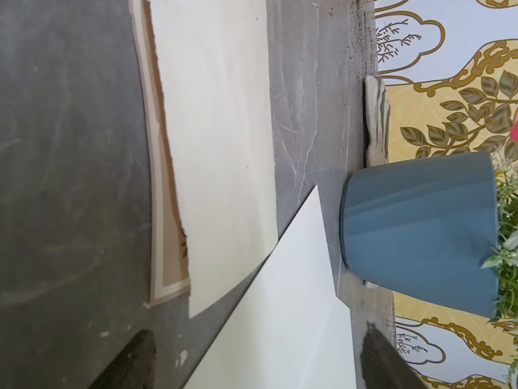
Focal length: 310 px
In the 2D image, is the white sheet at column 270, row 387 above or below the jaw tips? below
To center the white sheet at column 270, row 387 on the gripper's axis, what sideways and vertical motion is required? right by 0.9 cm, then down by 11.0 cm
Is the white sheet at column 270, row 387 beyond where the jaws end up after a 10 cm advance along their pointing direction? nope
